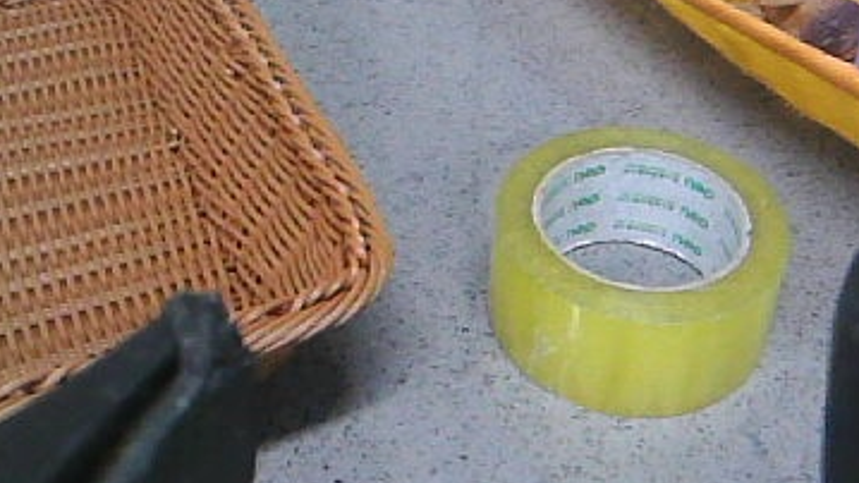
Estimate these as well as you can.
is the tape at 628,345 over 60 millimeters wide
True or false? True.
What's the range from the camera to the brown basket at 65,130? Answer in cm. Somewhere near 50.2 centimeters.
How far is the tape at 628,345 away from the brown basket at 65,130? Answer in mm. I get 266 millimeters.
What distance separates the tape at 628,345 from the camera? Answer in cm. Looks like 39.9 centimeters.
